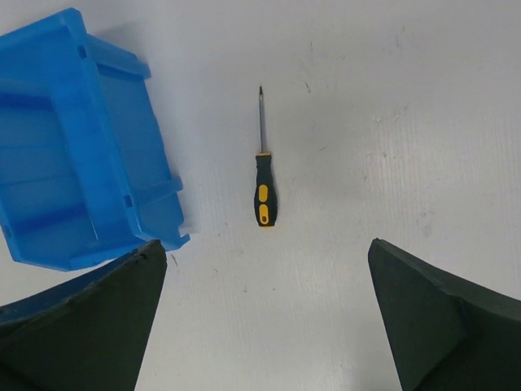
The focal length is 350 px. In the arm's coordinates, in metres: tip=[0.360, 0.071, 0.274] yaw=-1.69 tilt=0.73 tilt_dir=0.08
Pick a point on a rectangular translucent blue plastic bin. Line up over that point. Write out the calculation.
Rectangular translucent blue plastic bin: at (48, 85)
Where the gripper would land: (308, 178)
Offset right in the picture ≈ -0.315 m
Offset up in the picture ≈ 0.109 m
Picture right, in the arm's axes = (cos(yaw), sin(yaw)) = (cos(-1.69), sin(-1.69)) = (-0.119, -0.993)
Picture up, in the arm's axes = (-sin(yaw), cos(yaw)) = (0.993, -0.119)
Move = offset right × picture right + offset up × picture up = -0.315 × (-0.119, -0.993) + 0.109 × (0.993, -0.119) = (0.146, 0.300) m
New position = tip + move = (0.360, 0.071) + (0.146, 0.300) = (0.506, 0.371) m
Distance to move = √(0.146² + 0.300²) = 0.334 m
Already lined up (within 0.02 m)? 0.334 ≥ 0.02, so no
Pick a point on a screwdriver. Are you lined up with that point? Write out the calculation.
Screwdriver: at (266, 197)
Where the gripper would land: (308, 178)
Offset right in the picture ≈ -0.045 m
Offset up in the picture ≈ -0.019 m
Picture right, in the arm's axes = (cos(yaw), sin(yaw)) = (cos(-1.69), sin(-1.69)) = (-0.119, -0.993)
Picture up, in the arm's axes = (-sin(yaw), cos(yaw)) = (0.993, -0.119)
Move = offset right × picture right + offset up × picture up = -0.045 × (-0.119, -0.993) + (-0.019) × (0.993, -0.119) = (-0.014, 0.047) m
New position = tip + move = (0.360, 0.071) + (-0.014, 0.047) = (0.346, 0.118) m
Distance to move = √((-0.014)² + 0.047²) = 0.049 m
Lined up (within 0.02 m)? 0.049 ≥ 0.02, so no
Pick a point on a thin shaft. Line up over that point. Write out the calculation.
Thin shaft: at (261, 106)
Where the gripper would land: (308, 178)
Offset right in the picture ≈ -0.054 m
Offset up in the picture ≈ 0.080 m
Picture right, in the arm's axes = (cos(yaw), sin(yaw)) = (cos(-1.69), sin(-1.69)) = (-0.119, -0.993)
Picture up, in the arm's axes = (-sin(yaw), cos(yaw)) = (0.993, -0.119)
Move = offset right × picture right + offset up × picture up = -0.054 × (-0.119, -0.993) + 0.080 × (0.993, -0.119) = (0.086, 0.044) m
New position = tip + move = (0.360, 0.071) + (0.086, 0.044) = (0.446, 0.115) m
Distance to move = √(0.086² + 0.044²) = 0.097 m
Already lined up (within 0.02 m)? 0.097 ≥ 0.02, so no
